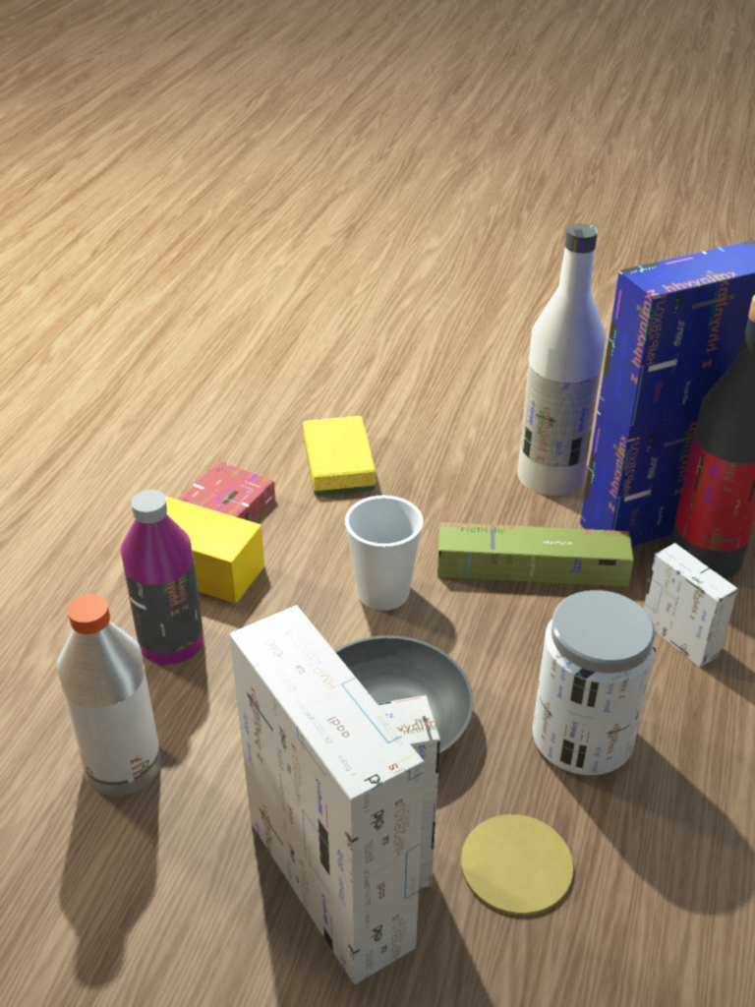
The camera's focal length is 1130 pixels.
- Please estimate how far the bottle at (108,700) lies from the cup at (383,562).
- 30.4 centimetres.
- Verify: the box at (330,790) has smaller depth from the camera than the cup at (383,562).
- Yes.
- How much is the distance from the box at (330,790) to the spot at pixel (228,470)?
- 59.8 centimetres.
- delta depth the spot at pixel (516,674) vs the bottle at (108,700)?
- 18.1 centimetres.
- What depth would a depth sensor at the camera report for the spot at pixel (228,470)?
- 125.2 centimetres.
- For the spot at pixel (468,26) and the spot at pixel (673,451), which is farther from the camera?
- The spot at pixel (468,26).
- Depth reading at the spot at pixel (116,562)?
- 117.5 centimetres.
